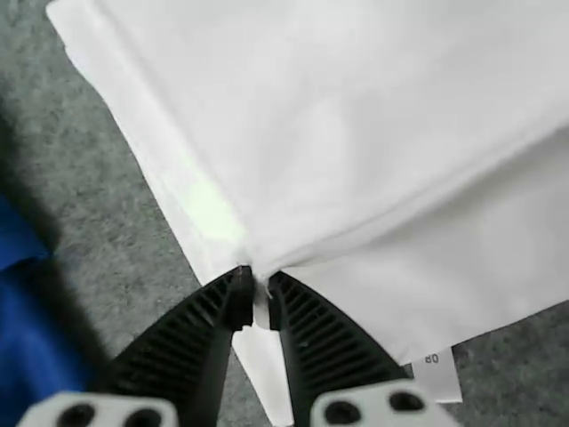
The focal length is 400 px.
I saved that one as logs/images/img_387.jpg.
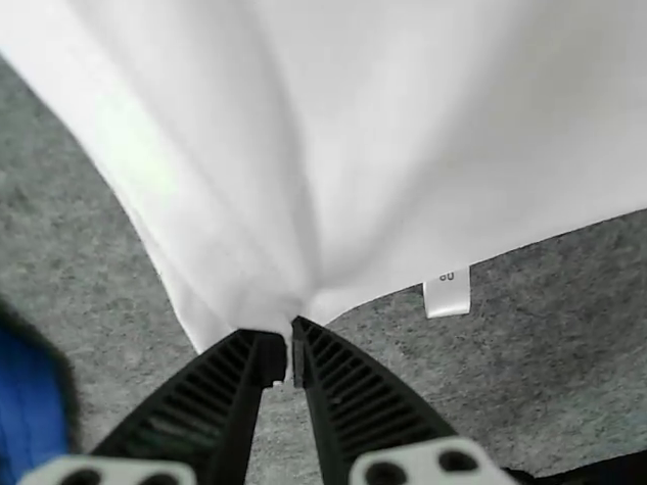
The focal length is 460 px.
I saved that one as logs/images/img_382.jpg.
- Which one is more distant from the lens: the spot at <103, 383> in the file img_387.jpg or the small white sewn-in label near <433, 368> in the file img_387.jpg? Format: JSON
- {"estimate": "small white sewn-in label near <433, 368> in the file img_387.jpg"}
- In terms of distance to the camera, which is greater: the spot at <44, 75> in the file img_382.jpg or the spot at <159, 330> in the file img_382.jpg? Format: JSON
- {"estimate": "spot at <159, 330> in the file img_382.jpg"}
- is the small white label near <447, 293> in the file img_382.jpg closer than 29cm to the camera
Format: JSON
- {"estimate": true}
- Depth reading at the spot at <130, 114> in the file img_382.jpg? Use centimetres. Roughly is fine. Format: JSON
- {"estimate_cm": 10}
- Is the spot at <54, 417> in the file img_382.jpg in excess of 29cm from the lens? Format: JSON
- {"estimate": false}
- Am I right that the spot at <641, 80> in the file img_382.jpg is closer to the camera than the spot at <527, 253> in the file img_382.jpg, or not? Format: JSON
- {"estimate": true}
